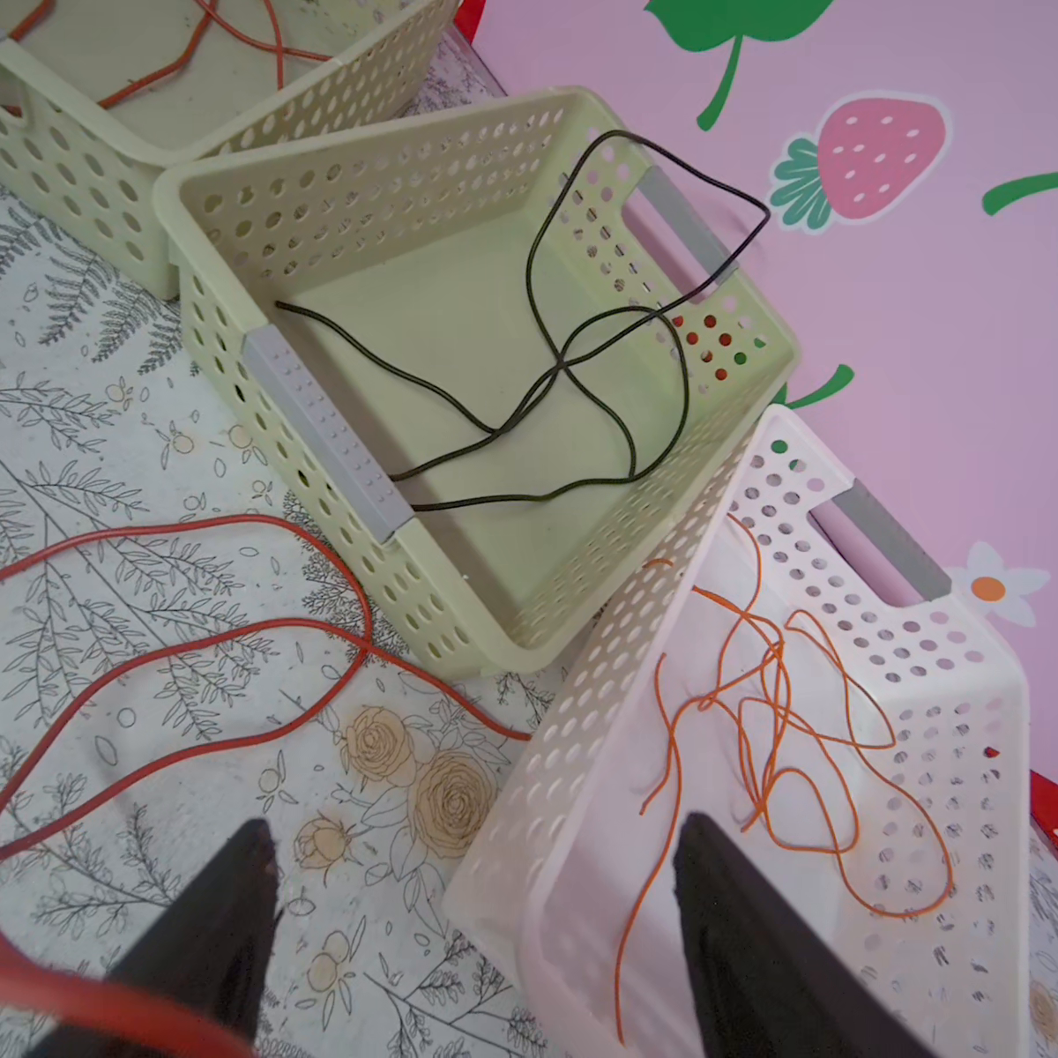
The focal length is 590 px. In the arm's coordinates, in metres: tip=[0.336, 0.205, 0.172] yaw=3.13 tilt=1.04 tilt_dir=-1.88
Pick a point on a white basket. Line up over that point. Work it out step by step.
White basket: pixel (548, 879)
Going straight down, the gripper lands at: (275, 856)
Error right in the picture ≈ 0.062 m
Error up in the picture ≈ -0.006 m
Picture right, in the arm's axes = (cos(yaw), sin(yaw)) = (cos(3.13), sin(3.13)) = (-1.000, 0.012)
Picture up, in the arm's axes = (-sin(yaw), cos(yaw)) = (-0.012, -1.000)
Move = error right × picture right + error up × picture up = 0.062 × (-1.000, 0.012) + (-0.006) × (-0.012, -1.000) = (-0.062, 0.007) m
Goal = tip + move = (0.336, 0.205) + (-0.062, 0.007) = (0.274, 0.212) m
Length of the move = √((-0.062)² + 0.007²) = 0.062 m
Lined up already (within 0.02 m)? 0.062 ≥ 0.02, so no
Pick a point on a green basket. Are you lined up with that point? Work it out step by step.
Green basket: pixel (377, 226)
Going straight down, the gripper lands at: (275, 856)
Error right in the picture ≈ 0.002 m
Error up in the picture ≈ 0.276 m
Picture right, in the arm's axes = (cos(yaw), sin(yaw)) = (cos(3.13), sin(3.13)) = (-1.000, 0.012)
Picture up, in the arm's axes = (-sin(yaw), cos(yaw)) = (-0.012, -1.000)
Move = error right × picture right + error up × picture up = 0.002 × (-1.000, 0.012) + 0.276 × (-0.012, -1.000) = (-0.005, -0.276) m
Goal = tip + move = (0.336, 0.205) + (-0.005, -0.276) = (0.331, -0.071) m
Length of the move = √((-0.005)² + (-0.276)²) = 0.276 m
Lined up (within 0.02 m)? 0.276 ≥ 0.02, so no
